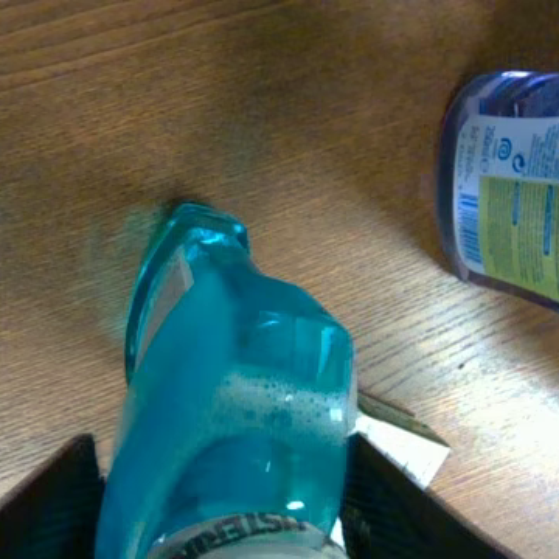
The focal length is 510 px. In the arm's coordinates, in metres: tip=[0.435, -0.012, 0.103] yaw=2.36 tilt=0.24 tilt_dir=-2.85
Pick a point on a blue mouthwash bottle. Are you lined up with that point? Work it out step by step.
Blue mouthwash bottle: at (227, 474)
Spot straight below the gripper: (189, 294)
Gap right in the picture ≈ -0.001 m
Gap up in the picture ≈ 0.010 m (as if seen from straight overhead; perspective puts the point's pixel below the landing spot)
Picture right, in the arm's axes = (cos(yaw), sin(yaw)) = (cos(2.36), sin(2.36)) = (-0.710, 0.704)
Picture up, in the arm's axes = (-sin(yaw), cos(yaw)) = (-0.704, -0.710)
Move = gap right × picture right + gap up × picture up = -0.001 × (-0.710, 0.704) + 0.010 × (-0.704, -0.710) = (-0.006, -0.008) m
New position = tip + move = (0.435, -0.012) + (-0.006, -0.008) = (0.429, -0.020) m
Length of the move = √((-0.006)² + (-0.008)²) = 0.010 m
Lined up (within 0.02 m)? 0.010 < 0.02, so yes
